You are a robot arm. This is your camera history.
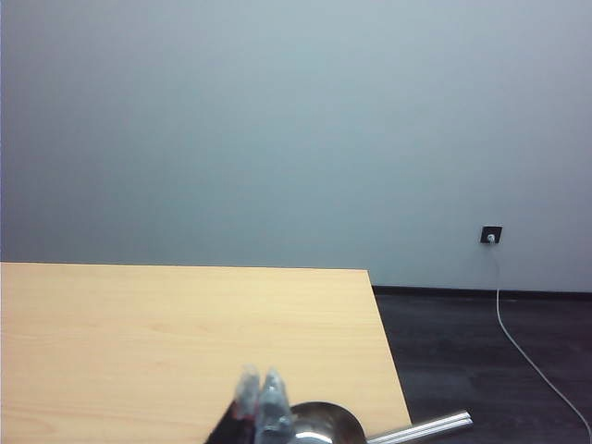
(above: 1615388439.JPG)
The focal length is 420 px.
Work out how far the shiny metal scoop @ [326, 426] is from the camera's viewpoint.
434 millimeters
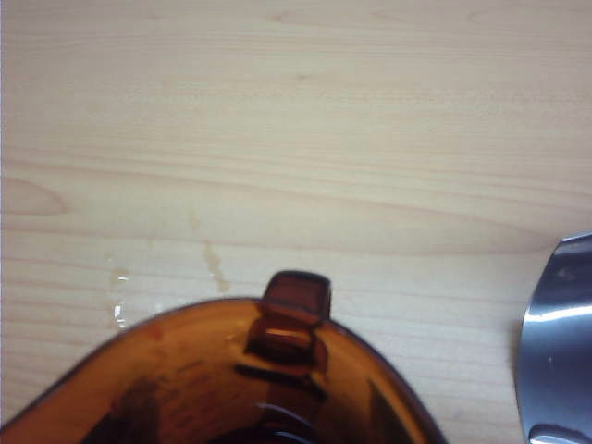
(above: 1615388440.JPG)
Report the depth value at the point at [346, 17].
286 millimeters
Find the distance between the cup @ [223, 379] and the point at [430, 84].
196 millimeters
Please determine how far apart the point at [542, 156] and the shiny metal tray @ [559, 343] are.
96 millimeters
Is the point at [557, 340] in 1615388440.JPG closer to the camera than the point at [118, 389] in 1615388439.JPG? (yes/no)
Yes
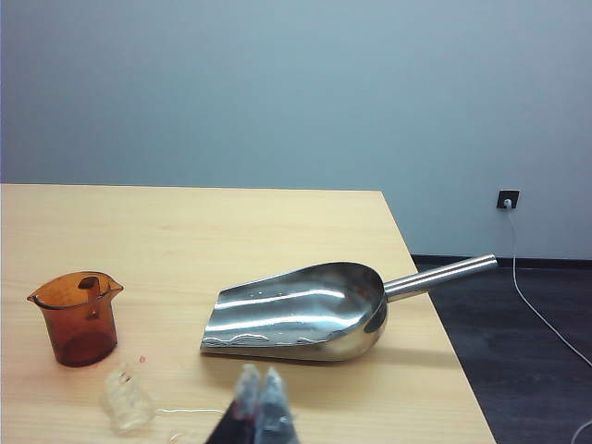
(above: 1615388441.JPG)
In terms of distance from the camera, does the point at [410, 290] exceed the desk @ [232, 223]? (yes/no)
No
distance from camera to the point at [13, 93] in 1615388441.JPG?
1752 millimeters
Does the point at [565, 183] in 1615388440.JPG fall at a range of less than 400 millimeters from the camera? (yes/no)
Yes
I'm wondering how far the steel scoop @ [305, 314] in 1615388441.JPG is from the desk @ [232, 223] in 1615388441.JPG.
282 millimeters
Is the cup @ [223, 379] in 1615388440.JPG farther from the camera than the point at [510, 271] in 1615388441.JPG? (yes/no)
No
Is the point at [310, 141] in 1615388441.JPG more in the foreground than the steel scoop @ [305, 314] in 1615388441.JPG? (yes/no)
No
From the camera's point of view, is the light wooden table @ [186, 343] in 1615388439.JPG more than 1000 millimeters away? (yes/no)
No
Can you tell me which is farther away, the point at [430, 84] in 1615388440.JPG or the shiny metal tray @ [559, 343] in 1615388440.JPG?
The point at [430, 84] in 1615388440.JPG
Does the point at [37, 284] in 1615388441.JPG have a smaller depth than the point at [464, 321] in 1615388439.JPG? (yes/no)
Yes
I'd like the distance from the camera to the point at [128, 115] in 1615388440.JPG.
224 millimeters
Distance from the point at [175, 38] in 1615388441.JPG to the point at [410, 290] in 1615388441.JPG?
1628 millimeters
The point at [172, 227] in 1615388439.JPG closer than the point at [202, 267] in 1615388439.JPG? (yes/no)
No
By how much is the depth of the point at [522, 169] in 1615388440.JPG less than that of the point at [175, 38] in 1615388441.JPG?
1495 millimeters
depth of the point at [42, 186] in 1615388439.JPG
1855 millimeters
